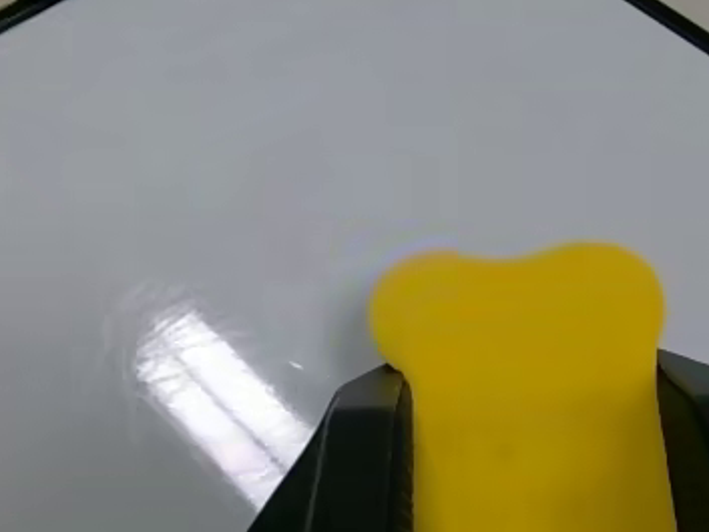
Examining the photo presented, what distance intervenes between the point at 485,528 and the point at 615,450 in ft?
0.056

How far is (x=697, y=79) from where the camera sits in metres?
0.139

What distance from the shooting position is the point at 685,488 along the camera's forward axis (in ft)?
0.253

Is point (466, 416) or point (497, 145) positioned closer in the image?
point (466, 416)

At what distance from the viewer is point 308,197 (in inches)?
5.43

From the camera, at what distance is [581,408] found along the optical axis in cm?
8.8

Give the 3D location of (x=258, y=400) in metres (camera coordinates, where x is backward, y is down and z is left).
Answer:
(-0.123, 0.021, 0.014)

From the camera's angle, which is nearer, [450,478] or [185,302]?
[450,478]

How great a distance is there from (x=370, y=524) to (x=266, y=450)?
5.7cm

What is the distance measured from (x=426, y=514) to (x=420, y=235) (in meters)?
0.057

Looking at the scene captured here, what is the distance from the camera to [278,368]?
0.125 m

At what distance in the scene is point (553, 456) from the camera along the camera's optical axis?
0.283 feet

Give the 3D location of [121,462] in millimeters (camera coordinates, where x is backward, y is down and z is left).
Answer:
(-121, 29, 34)

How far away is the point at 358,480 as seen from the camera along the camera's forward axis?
0.070 m

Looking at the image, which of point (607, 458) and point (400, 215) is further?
point (400, 215)

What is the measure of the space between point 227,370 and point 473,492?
52 millimetres

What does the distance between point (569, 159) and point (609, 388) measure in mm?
57

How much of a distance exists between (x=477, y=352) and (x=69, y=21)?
10.7 cm

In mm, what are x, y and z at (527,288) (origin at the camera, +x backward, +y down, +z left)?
(-100, 3, -22)

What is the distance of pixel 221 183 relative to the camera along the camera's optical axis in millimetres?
141

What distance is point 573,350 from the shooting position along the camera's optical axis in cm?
9.2
